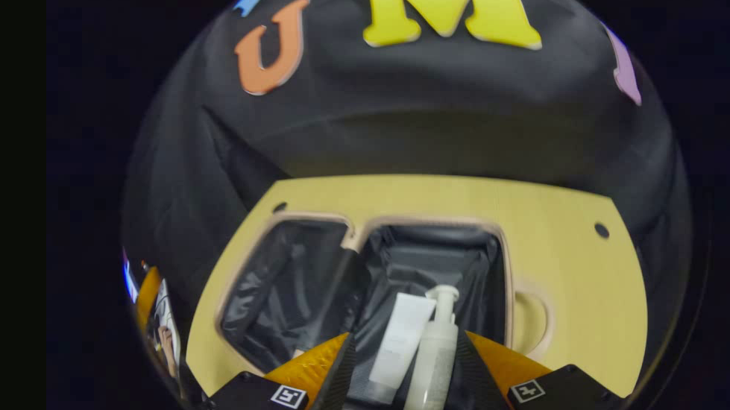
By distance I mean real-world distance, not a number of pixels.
The spot at pixel (482,250) and the spot at pixel (593,347) are twenty-six centimetres apart.
The spot at pixel (288,395) and the spot at pixel (277,83) are fifty-eight centimetres apart.
The spot at pixel (264,385) and the spot at pixel (400,150) are fifty-seven centimetres apart.
The spot at pixel (482,250) is farther from the camera than the spot at pixel (264,385) by twenty-eight centimetres.
The spot at pixel (277,83) is at a depth of forty-six centimetres.
Of the spot at pixel (436,246) and the spot at pixel (400,150), the shallower in depth is the spot at pixel (436,246).
